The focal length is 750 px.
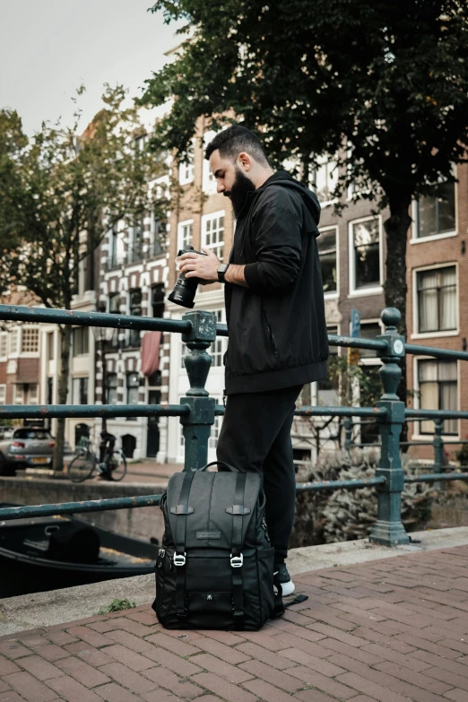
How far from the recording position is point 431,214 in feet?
65.7

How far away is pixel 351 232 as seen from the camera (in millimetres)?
21953

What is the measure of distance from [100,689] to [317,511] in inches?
242

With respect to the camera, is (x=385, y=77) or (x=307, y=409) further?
(x=385, y=77)

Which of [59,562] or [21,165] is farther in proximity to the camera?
[21,165]

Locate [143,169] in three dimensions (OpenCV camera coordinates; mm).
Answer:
(-2848, -5725, 23828)

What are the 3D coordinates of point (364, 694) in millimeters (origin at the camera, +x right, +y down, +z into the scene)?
(362, 953, 2092)

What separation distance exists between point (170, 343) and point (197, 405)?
26.3 meters

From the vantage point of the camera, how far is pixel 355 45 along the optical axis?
13.5 m

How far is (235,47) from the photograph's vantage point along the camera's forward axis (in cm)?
1439

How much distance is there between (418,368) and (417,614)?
18013 millimetres

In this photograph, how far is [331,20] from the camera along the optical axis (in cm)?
1238

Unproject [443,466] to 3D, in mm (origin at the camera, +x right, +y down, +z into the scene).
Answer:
(2868, 1585, 10328)

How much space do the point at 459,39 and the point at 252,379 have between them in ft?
37.8

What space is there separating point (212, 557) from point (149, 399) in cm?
2816

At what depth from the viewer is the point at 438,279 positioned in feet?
65.4

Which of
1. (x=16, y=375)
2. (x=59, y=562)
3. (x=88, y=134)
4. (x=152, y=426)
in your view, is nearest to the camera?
(x=59, y=562)

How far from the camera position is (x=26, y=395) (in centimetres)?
4262

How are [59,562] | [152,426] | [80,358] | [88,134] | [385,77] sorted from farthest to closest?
[80,358], [152,426], [88,134], [385,77], [59,562]

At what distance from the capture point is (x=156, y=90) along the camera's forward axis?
1434 centimetres

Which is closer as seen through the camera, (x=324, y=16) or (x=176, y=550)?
(x=176, y=550)

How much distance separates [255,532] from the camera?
2594mm

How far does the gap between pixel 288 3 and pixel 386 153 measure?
12.0ft
